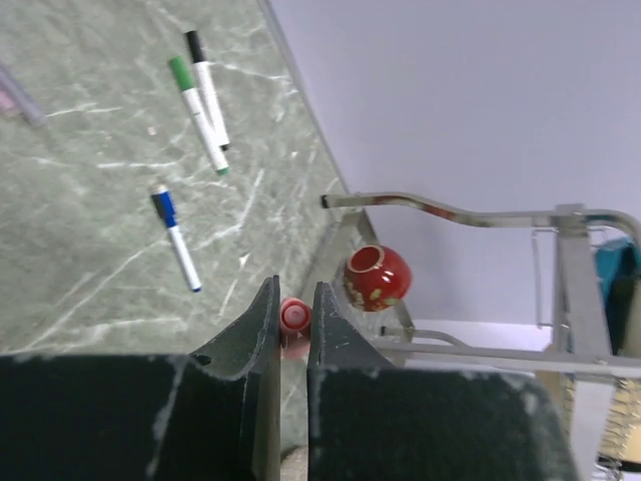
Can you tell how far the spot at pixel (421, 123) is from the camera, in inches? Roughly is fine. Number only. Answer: 24
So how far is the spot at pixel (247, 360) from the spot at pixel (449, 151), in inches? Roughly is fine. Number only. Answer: 25
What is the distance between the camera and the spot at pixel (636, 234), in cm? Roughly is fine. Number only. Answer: 42
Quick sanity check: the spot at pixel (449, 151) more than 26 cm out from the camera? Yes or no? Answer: yes
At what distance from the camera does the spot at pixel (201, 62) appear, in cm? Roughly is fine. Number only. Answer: 41
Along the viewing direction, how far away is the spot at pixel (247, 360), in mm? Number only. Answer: 77
